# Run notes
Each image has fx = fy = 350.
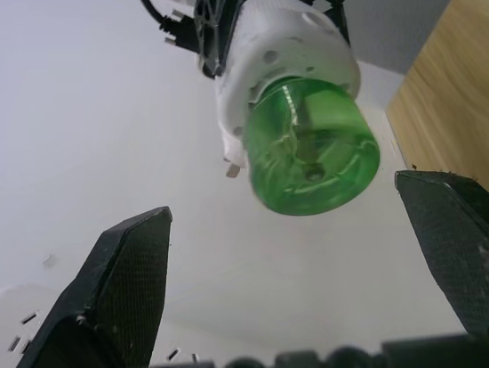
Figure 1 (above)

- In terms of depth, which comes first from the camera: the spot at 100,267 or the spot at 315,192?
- the spot at 100,267
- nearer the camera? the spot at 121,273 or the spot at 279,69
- the spot at 121,273
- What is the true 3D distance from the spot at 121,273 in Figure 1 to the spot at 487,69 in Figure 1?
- 0.491 m
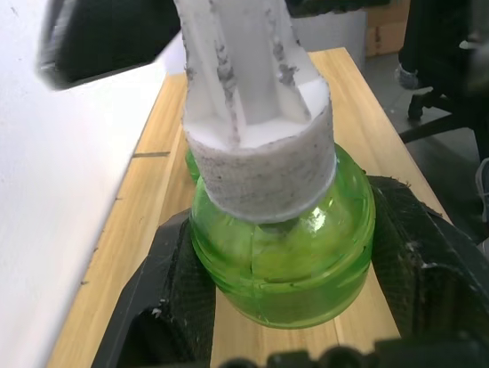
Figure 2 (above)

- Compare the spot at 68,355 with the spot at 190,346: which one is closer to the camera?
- the spot at 190,346
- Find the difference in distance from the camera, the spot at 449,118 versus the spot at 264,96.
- 0.860 m
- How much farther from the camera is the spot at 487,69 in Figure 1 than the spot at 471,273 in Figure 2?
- 0.349 m
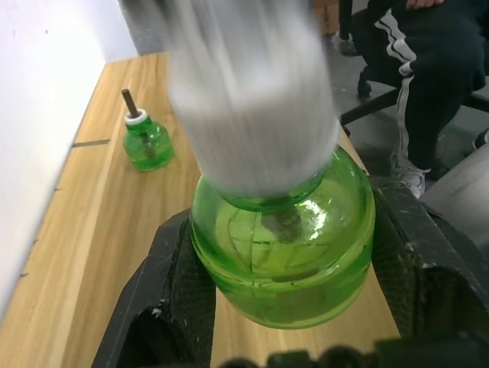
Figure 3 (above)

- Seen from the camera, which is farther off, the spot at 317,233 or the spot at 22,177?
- the spot at 22,177
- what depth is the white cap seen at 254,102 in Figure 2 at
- 0.057 m
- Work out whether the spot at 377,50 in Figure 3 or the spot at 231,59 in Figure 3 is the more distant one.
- the spot at 377,50 in Figure 3
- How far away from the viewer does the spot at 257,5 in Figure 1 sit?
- 0.141 m
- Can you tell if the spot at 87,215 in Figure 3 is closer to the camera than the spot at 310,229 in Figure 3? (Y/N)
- N
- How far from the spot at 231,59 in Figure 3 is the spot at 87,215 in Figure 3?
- 0.303 m
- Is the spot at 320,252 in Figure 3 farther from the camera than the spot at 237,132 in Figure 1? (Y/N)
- N
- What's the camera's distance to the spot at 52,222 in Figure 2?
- 0.313 m
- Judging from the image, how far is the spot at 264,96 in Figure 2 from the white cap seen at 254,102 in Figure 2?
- 0.002 m
